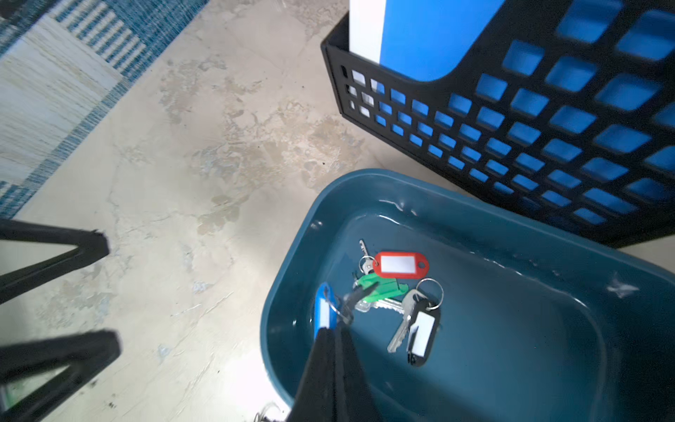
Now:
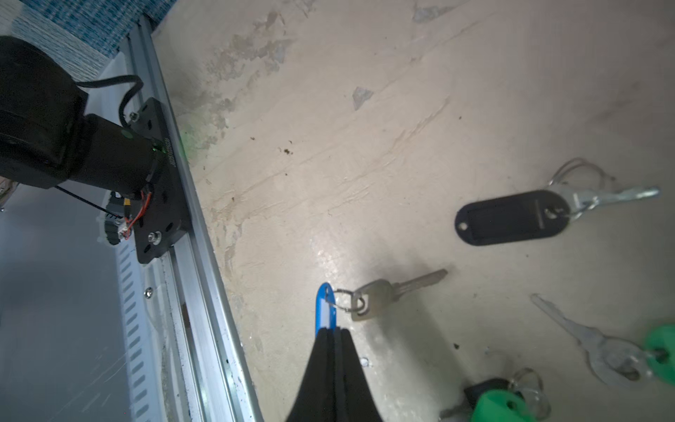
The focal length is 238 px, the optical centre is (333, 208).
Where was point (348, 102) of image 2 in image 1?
[155, 357]
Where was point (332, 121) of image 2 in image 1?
[145, 375]
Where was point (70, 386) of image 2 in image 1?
out of view
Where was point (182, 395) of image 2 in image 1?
out of view
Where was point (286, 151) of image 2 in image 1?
[110, 406]
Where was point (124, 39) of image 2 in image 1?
out of view
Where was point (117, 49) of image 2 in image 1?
out of view
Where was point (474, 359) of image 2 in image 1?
out of view
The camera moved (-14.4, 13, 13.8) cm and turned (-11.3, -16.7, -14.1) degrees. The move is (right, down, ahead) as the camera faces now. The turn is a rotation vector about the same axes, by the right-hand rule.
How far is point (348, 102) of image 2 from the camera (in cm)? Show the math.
In image 1: (155, 357)
Lens distortion: small, but non-square pixels can throw off triangulation
Depth ≈ 18.7 cm
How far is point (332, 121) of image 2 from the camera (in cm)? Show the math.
In image 1: (145, 375)
Lens distortion: small, but non-square pixels can throw off triangulation
Depth ≈ 18.9 cm
